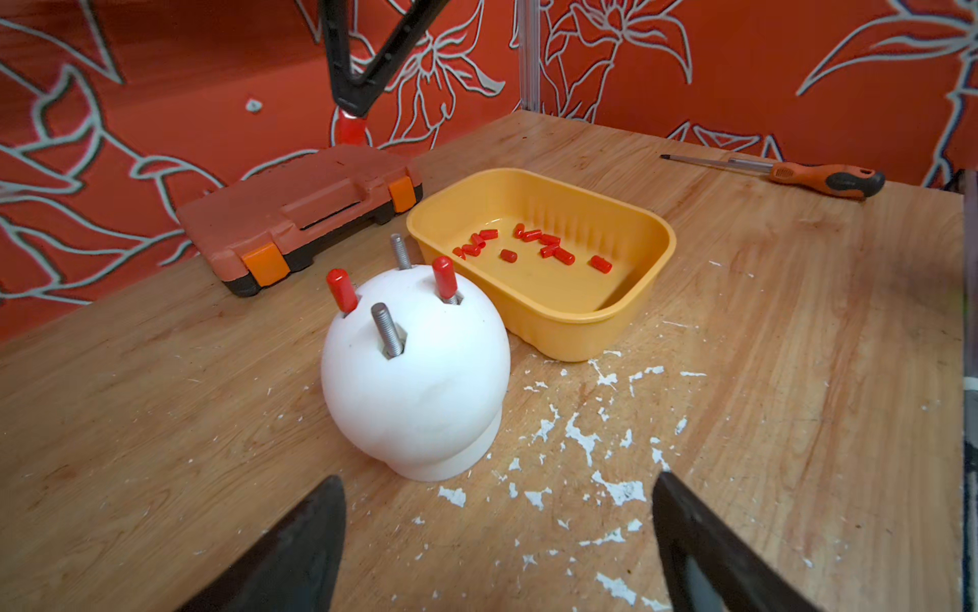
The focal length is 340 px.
Input: How far left or right of the fingertips is the yellow tray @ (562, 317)? A rough figure will do.
Output: 0.05 m to the right.
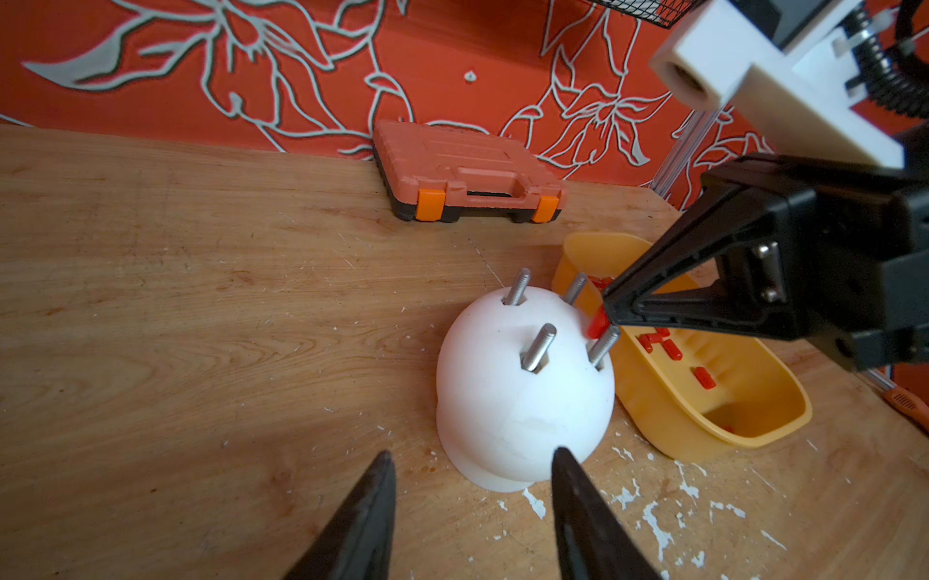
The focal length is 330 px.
Input: How far left or right of the fingertips is the screw @ (530, 359)? A rough figure will do.
Output: 0.03 m to the right.
